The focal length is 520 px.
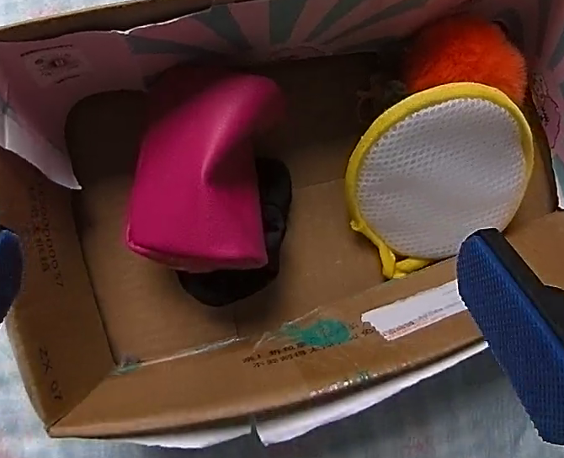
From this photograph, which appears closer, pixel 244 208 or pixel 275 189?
pixel 244 208

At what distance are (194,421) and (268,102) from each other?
149 mm

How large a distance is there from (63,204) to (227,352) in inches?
4.50

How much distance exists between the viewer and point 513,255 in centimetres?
10.3

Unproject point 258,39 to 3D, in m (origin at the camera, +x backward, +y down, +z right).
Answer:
(-0.248, -0.094, -0.012)

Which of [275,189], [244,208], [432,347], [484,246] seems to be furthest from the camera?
[275,189]

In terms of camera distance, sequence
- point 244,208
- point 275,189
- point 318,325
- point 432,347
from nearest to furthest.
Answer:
1. point 432,347
2. point 244,208
3. point 318,325
4. point 275,189

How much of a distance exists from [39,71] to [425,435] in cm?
31.1

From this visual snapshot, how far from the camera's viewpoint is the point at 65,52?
0.21m

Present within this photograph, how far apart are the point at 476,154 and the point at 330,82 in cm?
9.8

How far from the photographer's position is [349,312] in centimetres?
26.7

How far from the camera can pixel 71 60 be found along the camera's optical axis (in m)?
0.22

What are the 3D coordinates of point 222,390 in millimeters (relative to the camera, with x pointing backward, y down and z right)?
(-216, 71, -24)

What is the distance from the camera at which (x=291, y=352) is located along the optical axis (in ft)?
0.79

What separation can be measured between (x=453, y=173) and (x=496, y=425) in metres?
0.19

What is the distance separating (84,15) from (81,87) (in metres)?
0.07

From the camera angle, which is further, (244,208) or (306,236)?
(306,236)

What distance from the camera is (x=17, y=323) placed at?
7.35 inches

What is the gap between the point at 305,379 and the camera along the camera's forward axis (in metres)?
0.21

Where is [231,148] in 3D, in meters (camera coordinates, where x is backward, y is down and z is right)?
(-0.232, -0.036, -0.023)

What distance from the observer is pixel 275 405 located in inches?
7.84

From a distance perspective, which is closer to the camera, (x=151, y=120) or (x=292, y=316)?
(x=151, y=120)

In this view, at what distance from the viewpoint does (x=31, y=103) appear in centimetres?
22.4
